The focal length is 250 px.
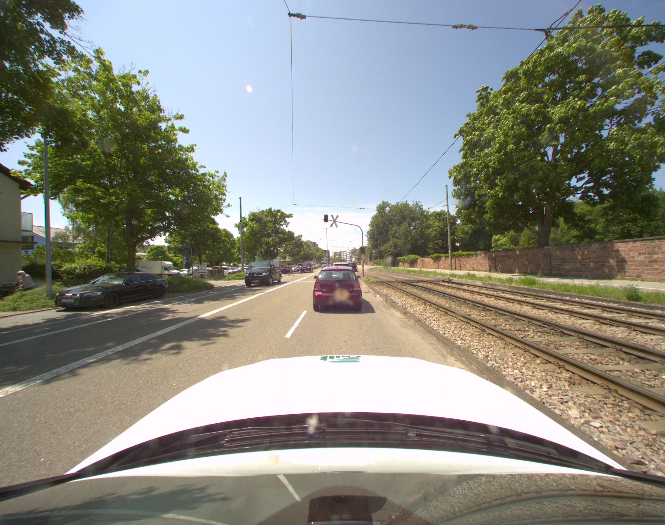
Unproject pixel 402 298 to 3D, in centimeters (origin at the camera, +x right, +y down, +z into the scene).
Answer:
(281, 159, 1075)

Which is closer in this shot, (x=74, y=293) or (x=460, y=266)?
(x=74, y=293)

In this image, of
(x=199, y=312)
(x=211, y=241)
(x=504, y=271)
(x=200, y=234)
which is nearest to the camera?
(x=199, y=312)

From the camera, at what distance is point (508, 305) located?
8312mm

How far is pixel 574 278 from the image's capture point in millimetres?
14640

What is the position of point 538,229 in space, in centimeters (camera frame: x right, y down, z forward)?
(1522, -238, 1878)

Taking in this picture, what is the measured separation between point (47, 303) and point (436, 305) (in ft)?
51.5

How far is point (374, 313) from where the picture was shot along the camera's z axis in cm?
767

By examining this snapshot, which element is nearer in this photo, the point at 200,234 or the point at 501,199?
the point at 501,199

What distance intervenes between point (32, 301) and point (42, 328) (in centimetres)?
547

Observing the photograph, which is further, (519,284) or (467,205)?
(467,205)

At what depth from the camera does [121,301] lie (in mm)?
11134

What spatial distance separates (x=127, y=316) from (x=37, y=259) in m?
20.3

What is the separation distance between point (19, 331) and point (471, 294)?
15455mm

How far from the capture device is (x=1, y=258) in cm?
1419

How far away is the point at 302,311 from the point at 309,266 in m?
38.8

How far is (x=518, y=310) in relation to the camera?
24.9 feet

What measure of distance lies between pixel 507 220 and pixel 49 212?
2656cm

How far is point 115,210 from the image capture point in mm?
14528

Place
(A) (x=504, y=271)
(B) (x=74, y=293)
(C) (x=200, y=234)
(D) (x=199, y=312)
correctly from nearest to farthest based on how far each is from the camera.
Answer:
(D) (x=199, y=312) → (B) (x=74, y=293) → (A) (x=504, y=271) → (C) (x=200, y=234)

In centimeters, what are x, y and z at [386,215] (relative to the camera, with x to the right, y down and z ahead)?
(1342, -1223, 6788)

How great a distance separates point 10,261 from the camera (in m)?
14.5

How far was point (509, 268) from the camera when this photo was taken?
21.4m
